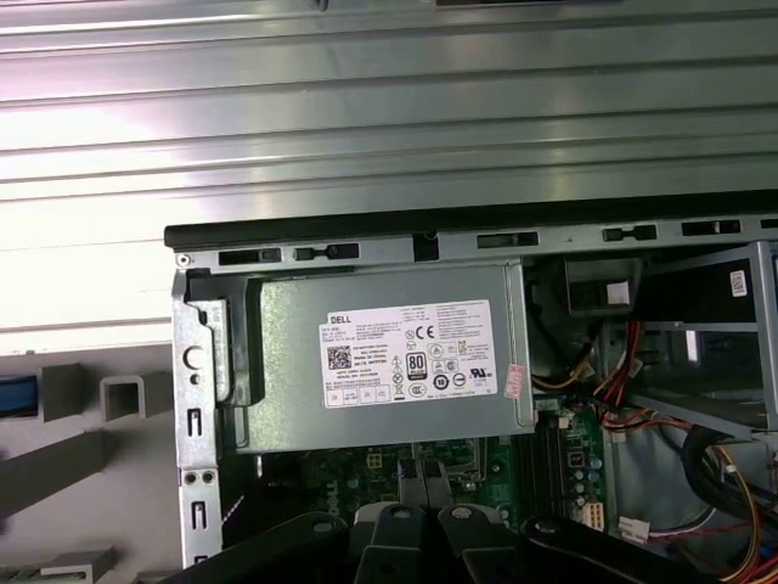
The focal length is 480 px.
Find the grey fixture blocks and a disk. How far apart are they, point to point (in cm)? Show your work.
Grey fixture blocks: at (120, 391), depth ≈ 33.5 cm
Disk: at (13, 396), depth ≈ 30.8 cm
Offset across the image ≈ 5.5 cm
Depth offset = 33.5 - 30.8 = 2.7 cm
Straight-line distance = √(offset across the image² + depth offset²) = √(5.5² + 2.7²) = 6.1 cm
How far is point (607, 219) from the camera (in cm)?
21.0
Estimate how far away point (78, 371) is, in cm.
35.9
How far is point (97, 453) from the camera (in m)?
0.35
